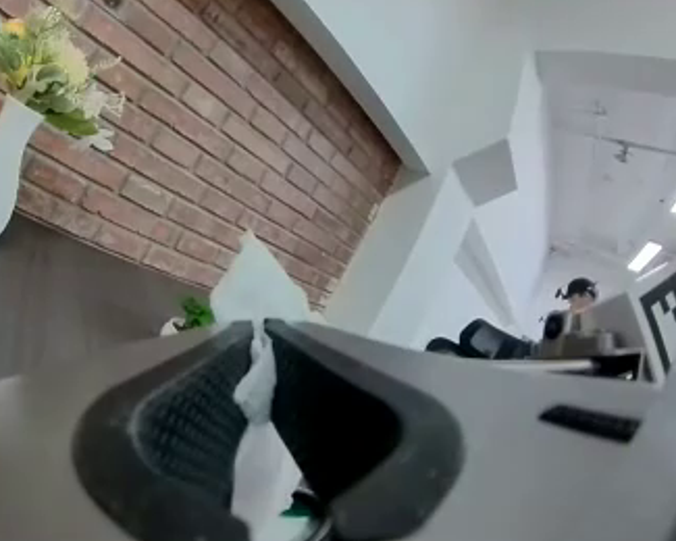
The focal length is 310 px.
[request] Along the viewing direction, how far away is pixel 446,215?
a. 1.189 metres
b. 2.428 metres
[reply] a
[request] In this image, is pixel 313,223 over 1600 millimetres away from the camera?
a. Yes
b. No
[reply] b
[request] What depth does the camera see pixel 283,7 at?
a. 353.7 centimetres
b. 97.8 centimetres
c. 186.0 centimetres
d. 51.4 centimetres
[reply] d
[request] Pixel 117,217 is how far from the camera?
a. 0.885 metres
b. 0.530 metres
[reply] b
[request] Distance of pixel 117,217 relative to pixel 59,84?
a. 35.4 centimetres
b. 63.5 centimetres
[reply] a
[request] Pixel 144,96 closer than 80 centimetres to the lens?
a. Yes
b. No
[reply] a
